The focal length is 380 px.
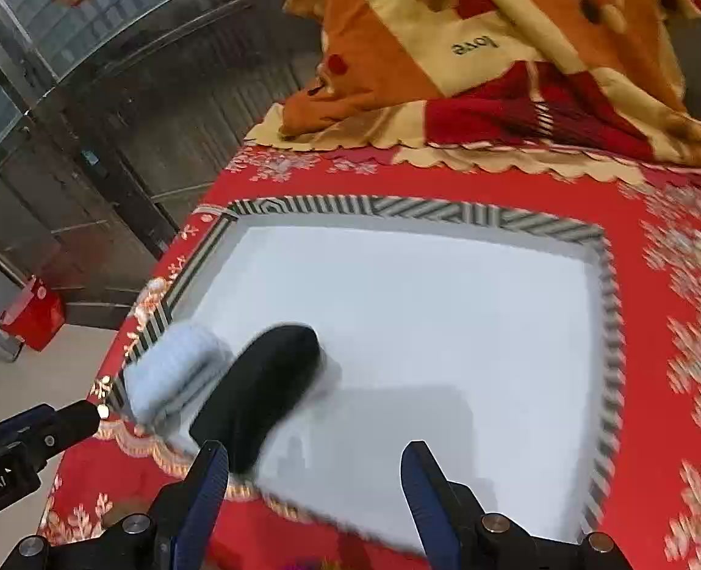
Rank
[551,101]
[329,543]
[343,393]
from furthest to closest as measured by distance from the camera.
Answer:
1. [551,101]
2. [343,393]
3. [329,543]

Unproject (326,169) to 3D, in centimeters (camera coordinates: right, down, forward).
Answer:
(-2.5, -13.3, 41.9)

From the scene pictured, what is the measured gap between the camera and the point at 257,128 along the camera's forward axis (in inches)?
20.66

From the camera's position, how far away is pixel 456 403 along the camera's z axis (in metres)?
0.211

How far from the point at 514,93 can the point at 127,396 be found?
520 millimetres

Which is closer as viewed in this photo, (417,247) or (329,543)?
(329,543)

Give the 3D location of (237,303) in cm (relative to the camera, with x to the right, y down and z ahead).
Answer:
(-9.7, 1.4, 31.3)

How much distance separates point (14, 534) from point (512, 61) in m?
2.409

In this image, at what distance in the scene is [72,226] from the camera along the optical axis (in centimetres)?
119.9

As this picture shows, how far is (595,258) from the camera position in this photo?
0.233 metres

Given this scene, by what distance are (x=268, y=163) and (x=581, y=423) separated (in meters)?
0.442

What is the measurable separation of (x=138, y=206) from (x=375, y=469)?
120.6 cm

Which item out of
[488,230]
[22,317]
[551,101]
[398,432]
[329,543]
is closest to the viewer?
[329,543]

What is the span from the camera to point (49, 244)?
1.404m

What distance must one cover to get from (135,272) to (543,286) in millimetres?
1500

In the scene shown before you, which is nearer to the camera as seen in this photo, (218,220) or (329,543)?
(329,543)

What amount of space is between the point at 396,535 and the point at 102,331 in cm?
199.0

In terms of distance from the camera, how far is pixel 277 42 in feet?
2.010

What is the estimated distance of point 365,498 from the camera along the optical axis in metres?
0.187

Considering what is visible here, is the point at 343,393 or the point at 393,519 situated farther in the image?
the point at 343,393

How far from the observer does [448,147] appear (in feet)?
1.264

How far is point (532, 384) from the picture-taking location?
8.12 inches

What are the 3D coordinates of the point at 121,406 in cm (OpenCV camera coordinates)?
(-17.9, 9.0, 24.3)
